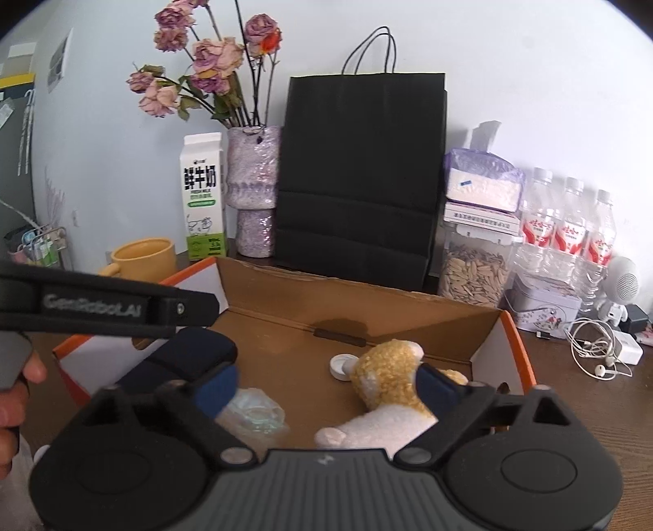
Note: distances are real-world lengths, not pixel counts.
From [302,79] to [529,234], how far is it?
1.410ft

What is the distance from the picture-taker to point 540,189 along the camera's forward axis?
1.216 ft

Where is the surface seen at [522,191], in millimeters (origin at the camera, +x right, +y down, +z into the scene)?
(246, -131, 310)

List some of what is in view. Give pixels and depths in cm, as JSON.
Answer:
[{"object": "open cardboard box", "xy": [486, 327], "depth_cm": 26.9}, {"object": "plush toy", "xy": [392, 380], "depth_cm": 20.2}, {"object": "seed jar", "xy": [476, 274], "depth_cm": 38.3}, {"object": "white cap", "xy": [338, 364], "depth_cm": 27.5}]

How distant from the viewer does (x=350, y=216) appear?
44.3cm

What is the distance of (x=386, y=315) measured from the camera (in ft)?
0.99

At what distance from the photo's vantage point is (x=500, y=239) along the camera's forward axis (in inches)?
13.35

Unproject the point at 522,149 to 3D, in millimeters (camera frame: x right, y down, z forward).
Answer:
(317, -236, 375)

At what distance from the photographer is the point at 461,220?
334mm

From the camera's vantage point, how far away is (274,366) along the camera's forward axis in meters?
0.28

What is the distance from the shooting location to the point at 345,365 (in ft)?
0.89

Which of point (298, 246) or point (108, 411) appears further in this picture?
point (298, 246)

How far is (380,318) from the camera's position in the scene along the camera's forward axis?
30.5 centimetres

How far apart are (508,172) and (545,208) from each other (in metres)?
0.14

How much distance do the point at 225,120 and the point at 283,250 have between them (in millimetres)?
266

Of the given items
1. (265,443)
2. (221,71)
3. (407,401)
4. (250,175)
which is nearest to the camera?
(265,443)

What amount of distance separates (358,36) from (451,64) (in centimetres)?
17.7

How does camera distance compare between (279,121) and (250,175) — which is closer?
(250,175)
